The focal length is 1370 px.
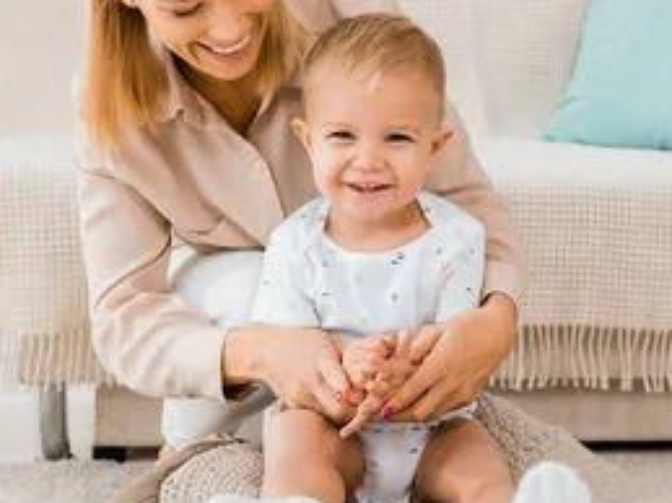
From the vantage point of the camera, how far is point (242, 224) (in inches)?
55.1

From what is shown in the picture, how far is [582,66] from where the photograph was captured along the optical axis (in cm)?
228

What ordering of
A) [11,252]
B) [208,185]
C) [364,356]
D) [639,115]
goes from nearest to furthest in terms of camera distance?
[364,356], [208,185], [11,252], [639,115]

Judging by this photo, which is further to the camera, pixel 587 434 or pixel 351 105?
pixel 587 434

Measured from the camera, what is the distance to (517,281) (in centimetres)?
127

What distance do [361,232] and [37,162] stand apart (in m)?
0.70

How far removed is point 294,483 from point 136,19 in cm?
49

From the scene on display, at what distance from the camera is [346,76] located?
3.79 ft

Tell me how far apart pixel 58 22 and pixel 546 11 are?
2.73 ft

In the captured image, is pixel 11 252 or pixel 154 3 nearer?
pixel 154 3

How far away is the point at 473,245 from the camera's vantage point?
123 centimetres

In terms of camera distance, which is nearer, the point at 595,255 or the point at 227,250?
the point at 227,250

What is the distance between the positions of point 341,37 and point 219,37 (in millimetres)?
107

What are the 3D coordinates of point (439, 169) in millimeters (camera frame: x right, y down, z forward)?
(103, -81, 1350)

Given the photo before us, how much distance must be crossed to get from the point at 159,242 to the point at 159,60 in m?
0.18

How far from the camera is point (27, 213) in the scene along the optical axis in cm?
172

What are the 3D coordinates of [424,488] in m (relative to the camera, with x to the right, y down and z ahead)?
(0.08, 0.20, 1.19)

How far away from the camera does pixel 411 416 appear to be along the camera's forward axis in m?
1.13

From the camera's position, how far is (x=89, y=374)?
5.79 feet

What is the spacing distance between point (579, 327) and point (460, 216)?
2.01ft

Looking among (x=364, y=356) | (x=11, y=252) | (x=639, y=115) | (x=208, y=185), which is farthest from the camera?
(x=639, y=115)

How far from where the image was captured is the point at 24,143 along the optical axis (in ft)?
6.53

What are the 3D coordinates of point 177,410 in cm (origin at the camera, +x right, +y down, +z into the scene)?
(-16, 16, 143)
